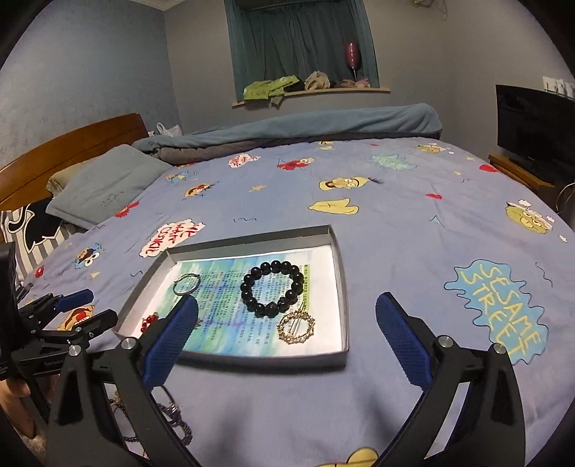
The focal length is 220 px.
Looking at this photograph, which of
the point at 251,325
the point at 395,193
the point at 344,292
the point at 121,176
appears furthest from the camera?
the point at 121,176

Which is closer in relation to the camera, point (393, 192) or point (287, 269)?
point (287, 269)

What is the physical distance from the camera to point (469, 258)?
0.227 metres

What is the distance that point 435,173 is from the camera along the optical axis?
1.624ft

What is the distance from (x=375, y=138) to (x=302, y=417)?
1.135 meters

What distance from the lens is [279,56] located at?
6.777 feet

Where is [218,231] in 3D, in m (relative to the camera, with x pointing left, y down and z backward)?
(0.135, -0.008, -0.437)

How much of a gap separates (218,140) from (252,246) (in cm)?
99.3

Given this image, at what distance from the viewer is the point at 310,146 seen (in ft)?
3.218

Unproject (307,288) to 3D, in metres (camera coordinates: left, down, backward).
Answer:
(-0.027, 0.064, -0.262)

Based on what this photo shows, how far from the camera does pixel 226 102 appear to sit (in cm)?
196.5

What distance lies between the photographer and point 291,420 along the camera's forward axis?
0.427ft

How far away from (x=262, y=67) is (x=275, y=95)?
0.727m

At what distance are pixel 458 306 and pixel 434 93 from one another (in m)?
2.504

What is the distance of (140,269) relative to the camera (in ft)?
1.204

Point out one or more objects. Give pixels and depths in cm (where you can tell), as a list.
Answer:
- red-bead gold chain necklace (149, 320)
- shallow grey box tray (343, 288): 21.7 cm
- black bead bracelet (272, 288)
- round gold brooch (295, 327): 21.9 cm
- blue cartoon-print cover (413, 232): 30.8 cm
- thin wire ring bracelet (185, 284)

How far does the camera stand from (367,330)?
19.5 cm
